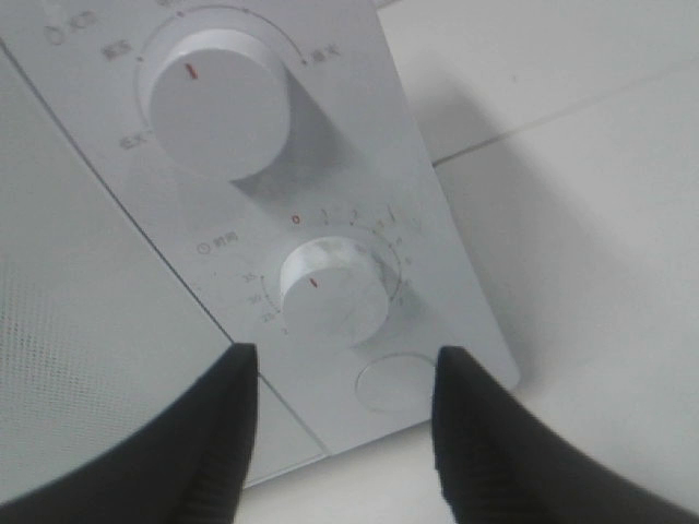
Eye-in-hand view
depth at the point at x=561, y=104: 0.437m.
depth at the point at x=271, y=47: 0.150m.
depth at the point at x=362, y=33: 0.150m.
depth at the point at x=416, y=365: 0.218m.
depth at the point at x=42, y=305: 0.191m.
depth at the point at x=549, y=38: 0.546m.
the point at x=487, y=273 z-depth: 0.318m.
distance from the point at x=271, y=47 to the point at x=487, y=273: 0.209m.
